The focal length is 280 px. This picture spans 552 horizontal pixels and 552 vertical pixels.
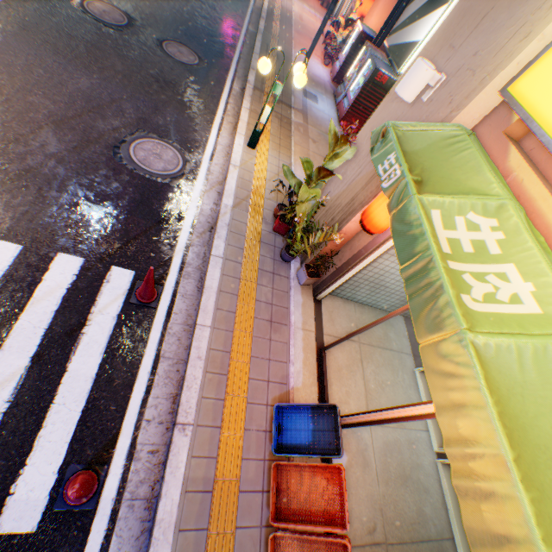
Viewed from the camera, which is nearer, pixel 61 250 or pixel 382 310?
pixel 61 250

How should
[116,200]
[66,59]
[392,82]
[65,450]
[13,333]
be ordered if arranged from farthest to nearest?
[392,82], [66,59], [116,200], [13,333], [65,450]

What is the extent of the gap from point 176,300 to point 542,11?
544 centimetres

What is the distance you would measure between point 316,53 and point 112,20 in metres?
9.67

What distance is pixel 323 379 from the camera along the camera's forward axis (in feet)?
15.5

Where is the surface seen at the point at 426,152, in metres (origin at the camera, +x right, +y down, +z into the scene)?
(1.66, -1.37, 3.05)

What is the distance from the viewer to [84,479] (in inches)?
112

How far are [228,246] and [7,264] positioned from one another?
322 centimetres

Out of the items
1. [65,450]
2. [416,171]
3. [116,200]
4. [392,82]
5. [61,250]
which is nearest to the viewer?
[416,171]

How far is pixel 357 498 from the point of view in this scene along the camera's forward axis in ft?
13.5

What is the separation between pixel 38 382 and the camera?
333 centimetres

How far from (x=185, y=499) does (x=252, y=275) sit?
337cm

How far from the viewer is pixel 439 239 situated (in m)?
2.29

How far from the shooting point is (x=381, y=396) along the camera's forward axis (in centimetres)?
523

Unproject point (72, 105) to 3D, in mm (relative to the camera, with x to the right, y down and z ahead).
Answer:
(-4151, -3467, 5617)

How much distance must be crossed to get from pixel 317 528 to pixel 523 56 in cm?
546

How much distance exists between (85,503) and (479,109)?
20.2 feet

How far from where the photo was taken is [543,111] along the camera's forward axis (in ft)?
8.09

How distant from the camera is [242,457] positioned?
3.71 m

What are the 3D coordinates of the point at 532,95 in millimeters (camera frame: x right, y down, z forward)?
(2413, -1699, 2596)

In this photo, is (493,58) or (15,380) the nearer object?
(493,58)

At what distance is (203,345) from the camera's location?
4207mm

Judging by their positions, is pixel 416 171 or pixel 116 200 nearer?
pixel 416 171
